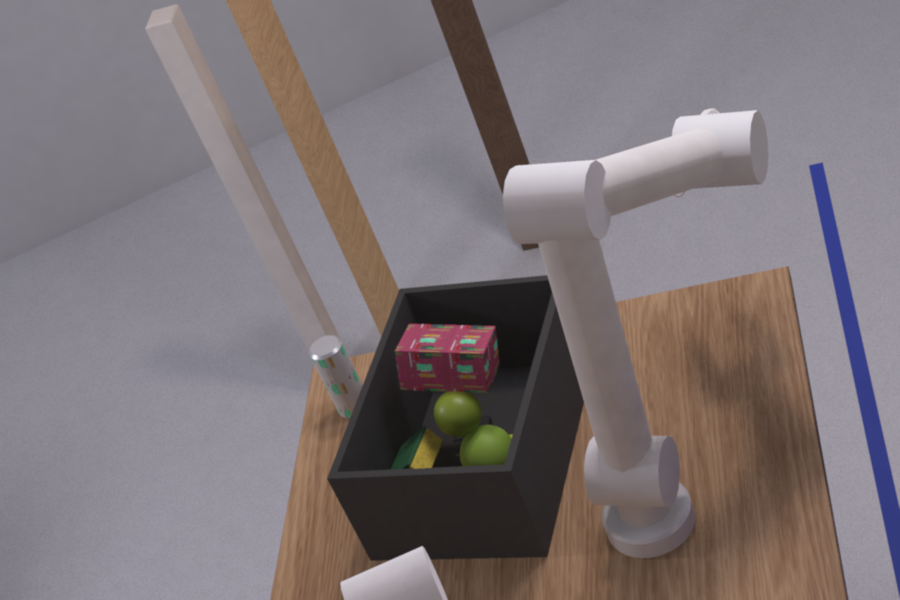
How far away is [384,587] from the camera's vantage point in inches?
55.37

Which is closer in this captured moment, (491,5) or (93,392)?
(93,392)

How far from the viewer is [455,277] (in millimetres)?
4071

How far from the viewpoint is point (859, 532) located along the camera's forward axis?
303.0 centimetres

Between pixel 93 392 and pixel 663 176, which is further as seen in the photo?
pixel 93 392

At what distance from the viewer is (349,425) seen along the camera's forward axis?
212.2 cm

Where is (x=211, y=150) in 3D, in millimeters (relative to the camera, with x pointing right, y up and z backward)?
(-523, 328, -3406)

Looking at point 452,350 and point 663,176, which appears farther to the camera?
point 452,350

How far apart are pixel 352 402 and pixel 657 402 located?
474 mm

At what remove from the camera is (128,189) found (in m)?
4.879

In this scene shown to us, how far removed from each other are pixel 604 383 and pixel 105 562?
6.944 feet

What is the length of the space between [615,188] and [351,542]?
70.9 cm

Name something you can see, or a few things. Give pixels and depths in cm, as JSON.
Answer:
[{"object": "box", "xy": [447, 357], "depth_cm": 212.8}]

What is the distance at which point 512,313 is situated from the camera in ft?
7.505

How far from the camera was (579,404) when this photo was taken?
7.353 ft

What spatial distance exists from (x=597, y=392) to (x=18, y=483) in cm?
250.7

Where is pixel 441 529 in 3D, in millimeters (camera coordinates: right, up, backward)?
(-11, -306, -2070)

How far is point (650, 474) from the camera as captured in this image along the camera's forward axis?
6.314 ft
